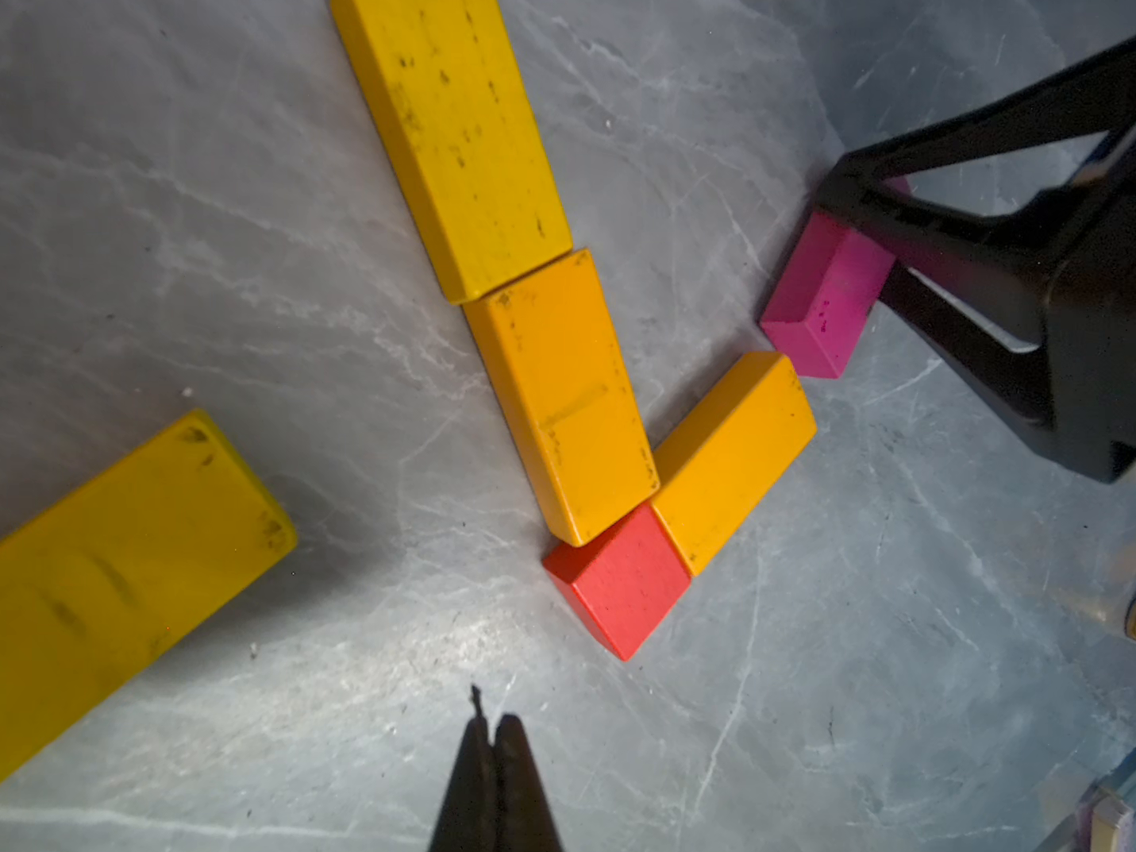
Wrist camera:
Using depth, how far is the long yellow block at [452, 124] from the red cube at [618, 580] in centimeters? 10.6 centimetres
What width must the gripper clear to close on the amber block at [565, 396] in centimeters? 3.1 centimetres
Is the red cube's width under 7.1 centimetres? yep
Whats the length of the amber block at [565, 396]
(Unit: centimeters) 6.0 centimetres
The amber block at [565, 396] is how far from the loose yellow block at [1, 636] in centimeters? 10.9 centimetres
